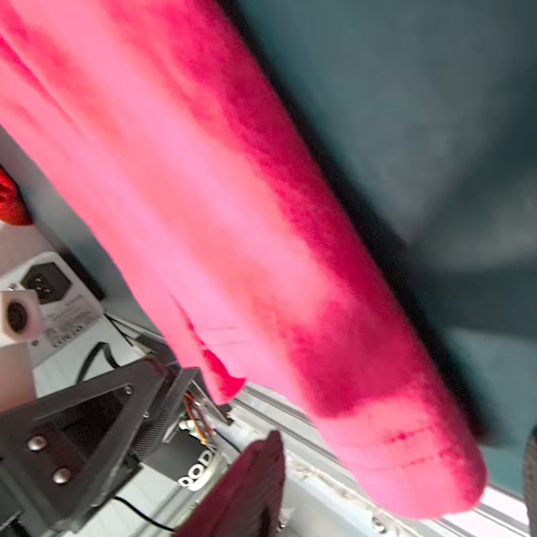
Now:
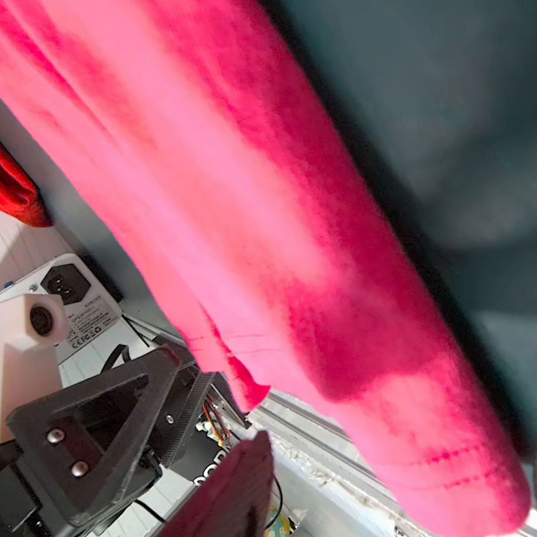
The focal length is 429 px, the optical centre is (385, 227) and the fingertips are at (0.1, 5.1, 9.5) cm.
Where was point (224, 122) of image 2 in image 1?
[179, 110]
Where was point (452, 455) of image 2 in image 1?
[408, 435]
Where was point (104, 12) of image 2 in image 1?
[64, 4]
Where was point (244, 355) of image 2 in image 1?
[218, 347]
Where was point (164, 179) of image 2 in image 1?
[131, 171]
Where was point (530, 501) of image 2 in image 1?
[485, 481]
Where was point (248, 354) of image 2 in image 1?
[222, 347]
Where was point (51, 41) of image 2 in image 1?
[17, 33]
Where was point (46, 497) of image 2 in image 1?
[27, 503]
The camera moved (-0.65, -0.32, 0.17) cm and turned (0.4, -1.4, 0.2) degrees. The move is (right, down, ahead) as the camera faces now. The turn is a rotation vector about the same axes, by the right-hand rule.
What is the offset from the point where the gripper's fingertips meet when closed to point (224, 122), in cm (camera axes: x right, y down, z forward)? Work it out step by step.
In image 1: (179, 110)
Lens distortion: small
With the camera's turn undone = (179, 110) rotated by (-0.4, 1.4, -0.2) degrees = (192, 115)
Parallax in x = 192 - 224 = -32 px
Pixels from centre = 192 - 385 = -193 px
Depth = (focal length · move right - pixels from centre · move ahead) / parallax = (429 · (-0.65) - (-193) · 0.17) / (-32) = (-278.85 - (-32.81)) / (-32) = -246.04 / (-32) = 7.7 cm
Right of the camera = (x - centre x) · depth / focal length = (224 - 385) · 7.7 / 429 = -2.9 cm
Down from the camera = (y - centre y) · depth / focal length = (122 - 227) · 7.7 / 429 = -1.9 cm
From the fingertips = (right, down, depth) - fingertips = (-2.9, -1.9, 7.7) - (0.1, 5.1, 9.5) = (-3.0, -7.0, -1.8) cm
If I closed now, would that point be between the fingertips? no
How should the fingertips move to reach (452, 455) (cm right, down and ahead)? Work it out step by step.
In image 1: (408, 435)
Lens distortion: small
With the camera's turn undone = (408, 435) rotated by (-0.4, 1.4, -0.2) degrees = (419, 439)
Parallax in x = 419 - 452 = -33 px
Pixels from centre = 419 - 385 = 34 px
Depth = (focal length · move right - pixels from centre · move ahead) / parallax = (429 · (-0.65) - 34 · 0.17) / (-33) = (-278.85 - 5.78) / (-33) = -284.63 / (-33) = 8.6 cm
Right of the camera ≈ 1.4 cm
Down from the camera ≈ 4.3 cm
From the fingertips = (right, down, depth) - fingertips = (1.4, 4.3, 8.6) - (0.1, 5.1, 9.5) = (1.3, -0.8, -0.9) cm
If I closed now, would that point be between the fingertips? maybe
